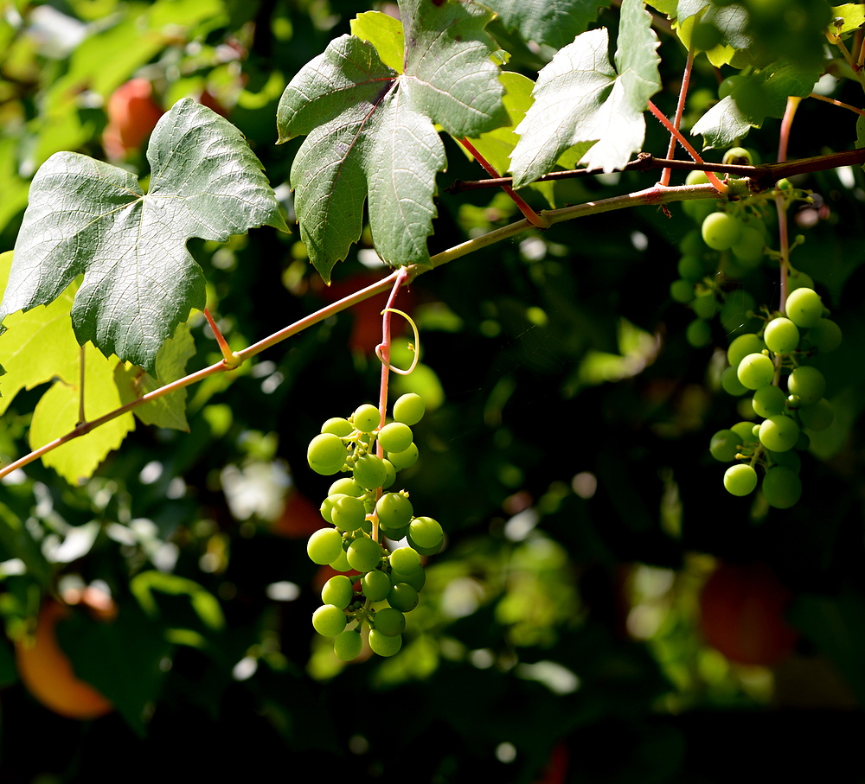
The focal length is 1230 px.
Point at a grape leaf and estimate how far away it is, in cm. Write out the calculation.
Pixel: (66, 419)
Opposite edges: (60, 474), (102, 355)
Size in pixels = √((102 − 60)² + (474 − 355)²) = 126 px
True size ≈ 6.0 cm
Depth = focal length × true size / size in pixels = 1230 × 6.0 / 126 = 58.6 cm
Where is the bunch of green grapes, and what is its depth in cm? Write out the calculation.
Pixel: (369, 528)
Opposite edges: (354, 658), (369, 404)
Size in pixels = √((369 − 354)² + (658 − 404)²) = 254 px
True size ≈ 9.2 cm
Depth = focal length × true size / size in pixels = 1230 × 9.2 / 254 = 44.6 cm
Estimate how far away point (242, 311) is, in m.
0.748
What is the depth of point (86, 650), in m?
0.792
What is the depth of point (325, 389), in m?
0.787
